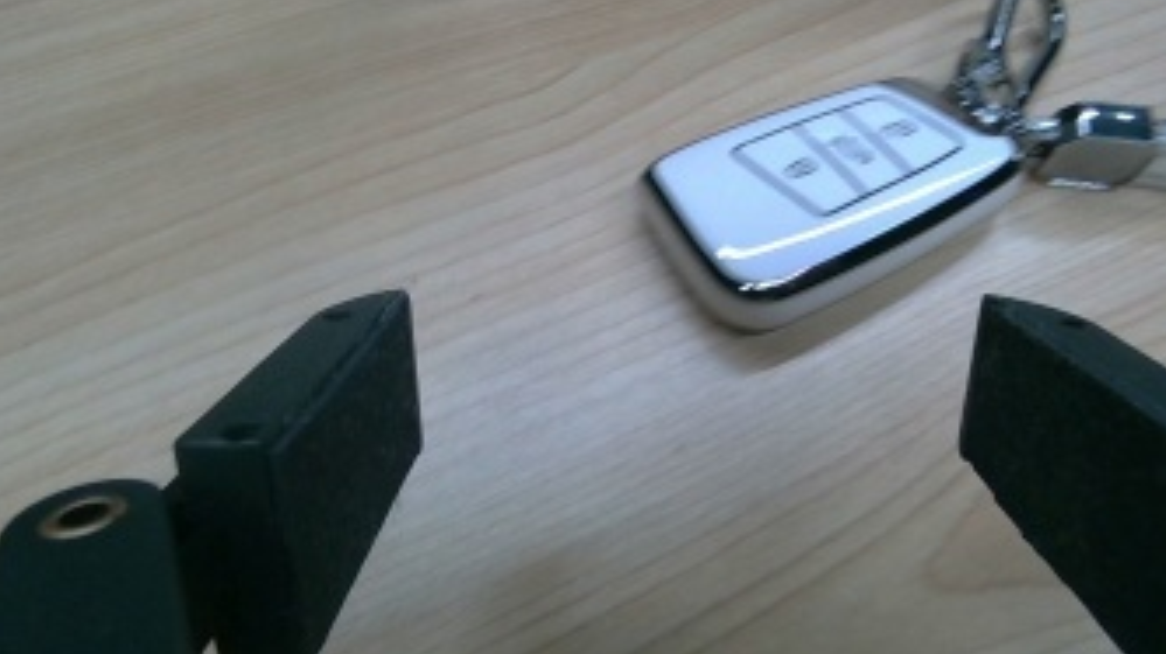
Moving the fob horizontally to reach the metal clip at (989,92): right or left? right
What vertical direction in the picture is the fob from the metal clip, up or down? down
